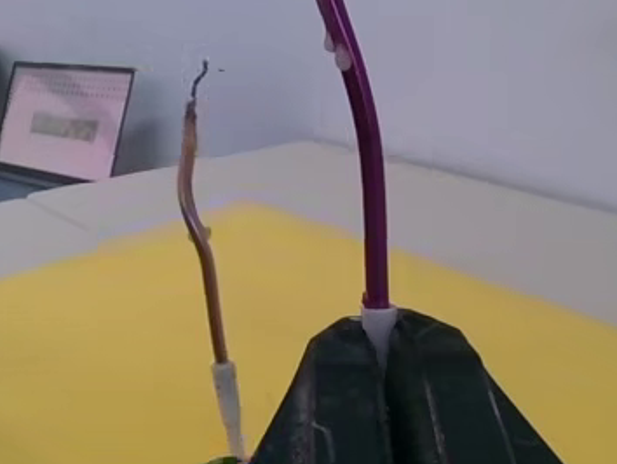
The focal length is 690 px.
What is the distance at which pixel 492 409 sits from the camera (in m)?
0.07

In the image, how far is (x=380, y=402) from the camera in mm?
73

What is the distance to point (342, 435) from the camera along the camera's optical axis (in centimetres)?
6.7

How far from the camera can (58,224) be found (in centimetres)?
58.4

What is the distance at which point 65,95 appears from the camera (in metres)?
1.17

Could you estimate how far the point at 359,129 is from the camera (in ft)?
0.31

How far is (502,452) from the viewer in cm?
6.5

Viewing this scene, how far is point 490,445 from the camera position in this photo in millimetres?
66

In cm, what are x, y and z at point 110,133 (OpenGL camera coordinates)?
(-31.0, 15.4, -108.2)

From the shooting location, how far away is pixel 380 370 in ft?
0.28

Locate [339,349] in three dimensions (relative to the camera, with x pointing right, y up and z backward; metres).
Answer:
(0.004, -0.014, -0.082)
